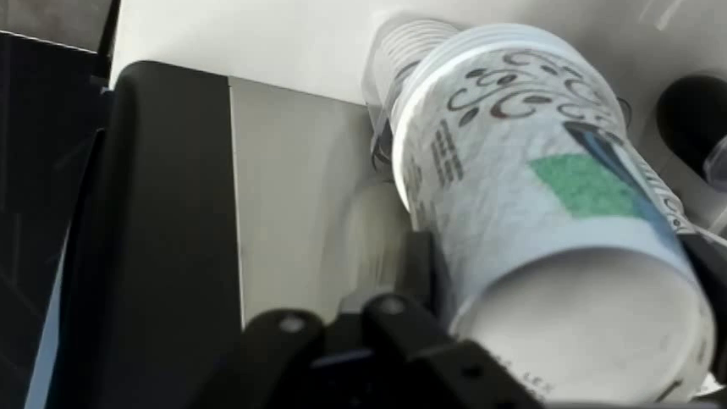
Find which of the spot at pixel (293, 24) and the spot at pixel (492, 231) lies farther from the camera. -> the spot at pixel (293, 24)
Give the depth of the spot at pixel (287, 128) relative to the camera. Measure in m. -> 0.509 meters
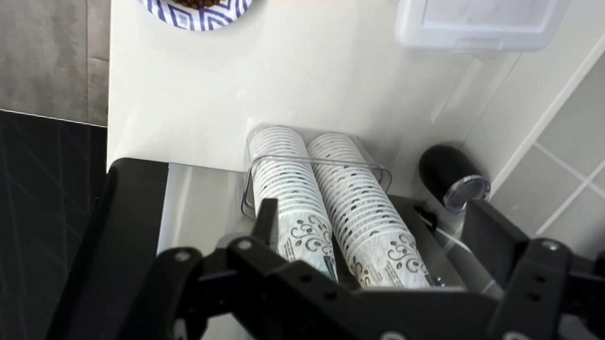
Find which of the spot at pixel (38, 28) and the spot at pixel (463, 315) lies farther from the camera. -> the spot at pixel (38, 28)
Give the depth of the spot at pixel (382, 240) relative to the camera. Measure in m. -> 0.399 meters
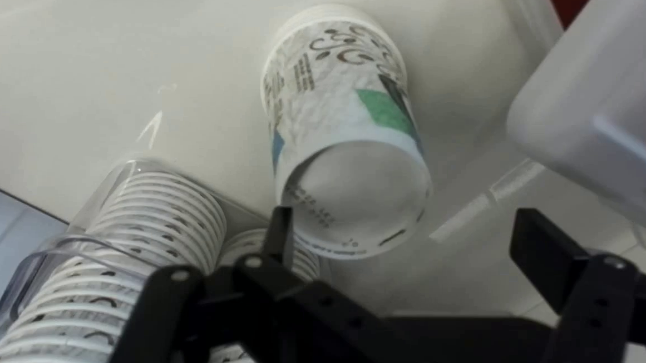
Find which of the spot at pixel (79, 184) and the spot at pixel (94, 251) lies farther from the camera. -> the spot at pixel (79, 184)
Give the depth of the spot at pixel (373, 112) relative to the camera. Measure in m. -> 0.175 meters
